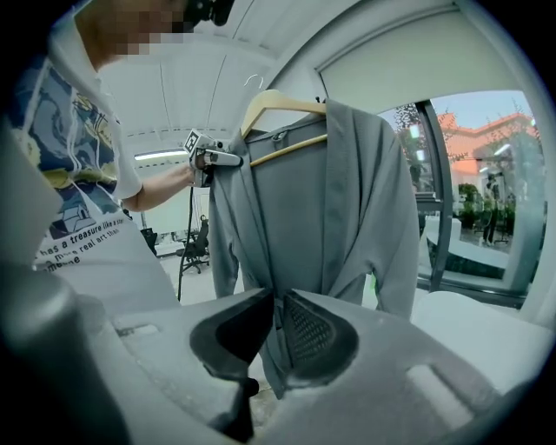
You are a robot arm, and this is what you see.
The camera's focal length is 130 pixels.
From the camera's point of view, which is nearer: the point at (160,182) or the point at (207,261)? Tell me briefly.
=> It looks like the point at (160,182) is nearer.
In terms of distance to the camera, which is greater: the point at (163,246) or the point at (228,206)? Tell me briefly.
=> The point at (163,246) is farther.
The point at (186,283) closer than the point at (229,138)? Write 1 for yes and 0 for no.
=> 1
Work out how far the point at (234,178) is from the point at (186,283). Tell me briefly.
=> approx 2.43 meters
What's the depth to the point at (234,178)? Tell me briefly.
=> The depth is 0.29 meters.
